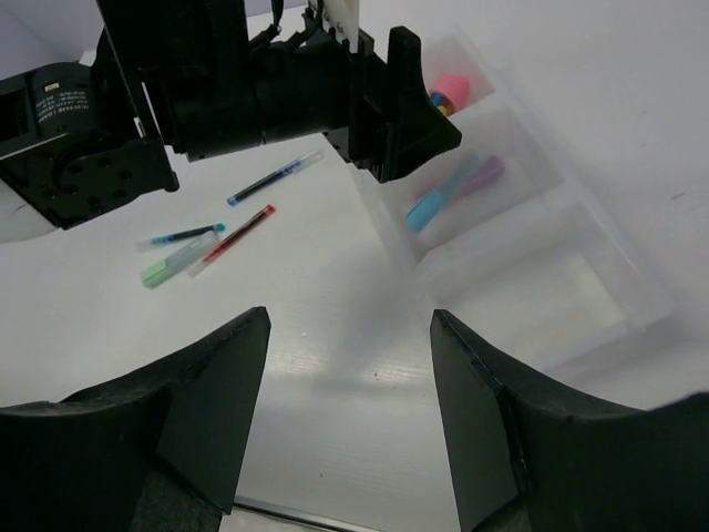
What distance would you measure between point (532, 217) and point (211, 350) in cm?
32.4

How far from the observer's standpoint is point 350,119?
0.930ft

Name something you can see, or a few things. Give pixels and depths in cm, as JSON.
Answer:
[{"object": "red pen", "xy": [237, 233], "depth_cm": 56.0}, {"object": "green stick", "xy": [166, 266], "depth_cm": 57.7}, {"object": "tray", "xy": [598, 278], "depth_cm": 40.3}, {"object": "dark-blue pen", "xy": [275, 177], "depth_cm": 57.5}]

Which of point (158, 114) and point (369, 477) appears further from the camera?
point (369, 477)

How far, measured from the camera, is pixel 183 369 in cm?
9.1

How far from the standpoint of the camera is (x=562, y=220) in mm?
375

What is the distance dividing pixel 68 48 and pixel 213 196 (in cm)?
59.3

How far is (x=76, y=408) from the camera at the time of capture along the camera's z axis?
6.5 centimetres

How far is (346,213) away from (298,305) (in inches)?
4.82

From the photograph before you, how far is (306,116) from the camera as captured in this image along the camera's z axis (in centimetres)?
27.3

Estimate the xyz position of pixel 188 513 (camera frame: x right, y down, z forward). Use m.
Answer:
(-0.035, 0.050, 0.086)

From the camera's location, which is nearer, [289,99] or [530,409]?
[530,409]

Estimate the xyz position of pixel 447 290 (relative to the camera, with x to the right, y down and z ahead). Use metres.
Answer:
(0.080, 0.027, 0.421)

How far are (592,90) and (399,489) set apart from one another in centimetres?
46.3

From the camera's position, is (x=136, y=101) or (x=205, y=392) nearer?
(x=205, y=392)

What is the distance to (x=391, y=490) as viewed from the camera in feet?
1.306

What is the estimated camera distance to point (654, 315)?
312 mm

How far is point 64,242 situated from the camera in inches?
26.30
